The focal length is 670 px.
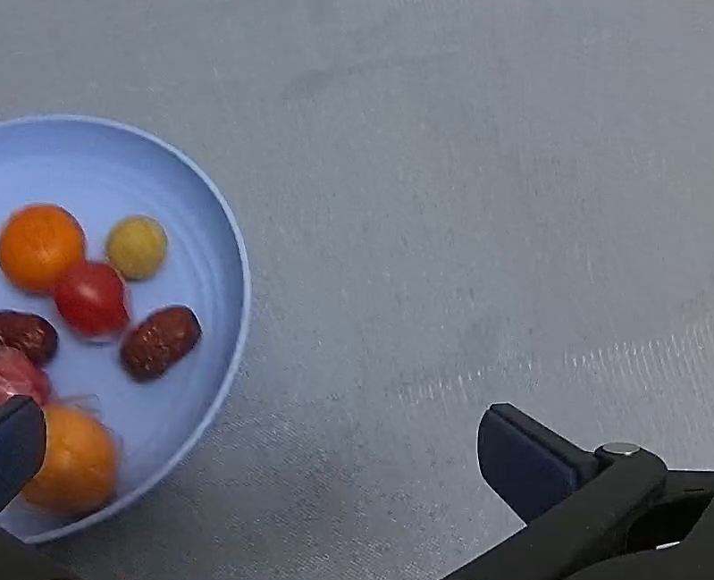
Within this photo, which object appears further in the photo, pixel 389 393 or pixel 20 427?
pixel 389 393

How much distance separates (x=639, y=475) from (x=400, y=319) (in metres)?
0.187

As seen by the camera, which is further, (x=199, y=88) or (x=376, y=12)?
(x=376, y=12)

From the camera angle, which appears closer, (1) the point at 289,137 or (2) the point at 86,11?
(1) the point at 289,137

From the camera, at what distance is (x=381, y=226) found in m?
0.295

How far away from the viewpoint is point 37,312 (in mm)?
254

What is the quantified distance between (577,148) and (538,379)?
0.443 feet

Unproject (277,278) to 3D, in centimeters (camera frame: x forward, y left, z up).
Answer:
(27.7, 3.3, 0.5)

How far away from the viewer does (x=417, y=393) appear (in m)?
0.255

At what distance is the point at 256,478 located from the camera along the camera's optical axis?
0.765 feet

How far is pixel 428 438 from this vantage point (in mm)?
247

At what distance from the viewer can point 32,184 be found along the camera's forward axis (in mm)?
283

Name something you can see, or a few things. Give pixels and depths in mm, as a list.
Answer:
- date [162, 343]: 239 mm
- plate [54, 138]: 284 mm

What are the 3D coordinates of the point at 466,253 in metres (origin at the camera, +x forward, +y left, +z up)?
(0.291, -0.048, 0.016)

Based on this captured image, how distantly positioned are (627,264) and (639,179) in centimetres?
5.8

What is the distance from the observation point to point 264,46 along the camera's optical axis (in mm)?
352

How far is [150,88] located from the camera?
0.330m

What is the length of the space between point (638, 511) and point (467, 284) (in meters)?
0.204
